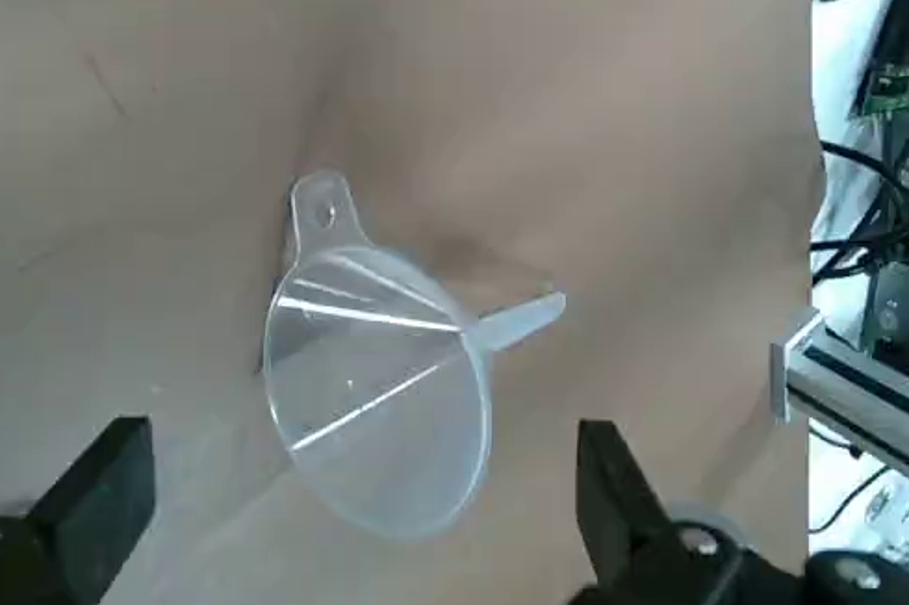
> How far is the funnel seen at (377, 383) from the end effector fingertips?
~0.091m
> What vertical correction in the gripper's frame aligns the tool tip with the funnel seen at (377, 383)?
0.024m down
